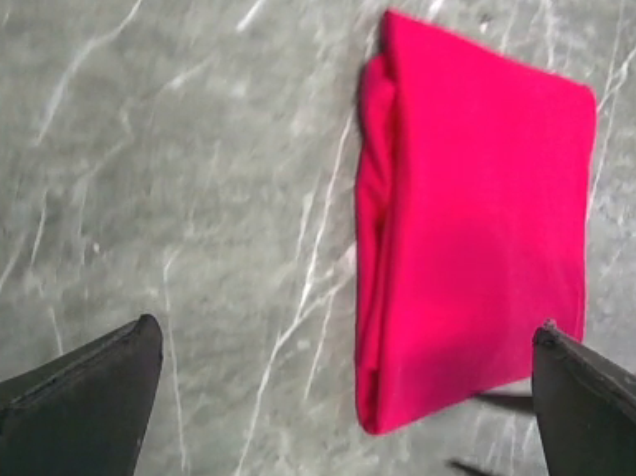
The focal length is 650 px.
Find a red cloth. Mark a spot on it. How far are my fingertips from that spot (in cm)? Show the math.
Where the fingertips would meet: pixel (343, 339), depth ≈ 14.9 cm
Red cloth: pixel (476, 154), depth ≈ 39.1 cm
Ahead = object depth - fingertip depth = 39.1 - 14.9 = 24.2 cm
Right of the fingertips ≈ 7.1 cm
Down from the fingertips ≈ -8.3 cm
Distance = sqrt(ahead^2 + right^2 + down^2) = sqrt(24.2^2 + 7.1^2 + (-8.3)^2) = 26.6 cm
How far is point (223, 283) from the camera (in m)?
0.296
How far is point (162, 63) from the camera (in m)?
0.263
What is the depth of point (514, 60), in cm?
45.6
